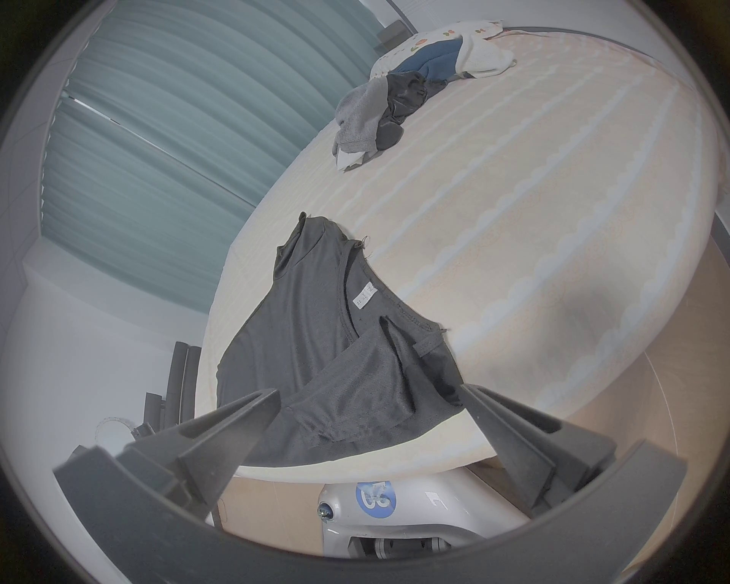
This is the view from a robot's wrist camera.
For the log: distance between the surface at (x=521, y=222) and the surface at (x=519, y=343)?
They're about 11.0 centimeters apart.
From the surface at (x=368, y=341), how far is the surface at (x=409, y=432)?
Estimated: 9.0 centimeters.
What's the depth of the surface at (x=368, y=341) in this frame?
I'd say 19.1 centimeters.
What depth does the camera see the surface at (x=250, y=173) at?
Roughly 127.1 centimeters from the viewpoint.
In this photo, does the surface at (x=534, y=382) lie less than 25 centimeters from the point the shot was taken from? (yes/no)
yes
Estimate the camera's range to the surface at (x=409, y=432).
Roughly 13.5 centimeters.
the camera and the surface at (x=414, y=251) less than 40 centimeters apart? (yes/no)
yes
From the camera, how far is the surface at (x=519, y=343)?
Roughly 12.1 centimeters from the viewpoint.
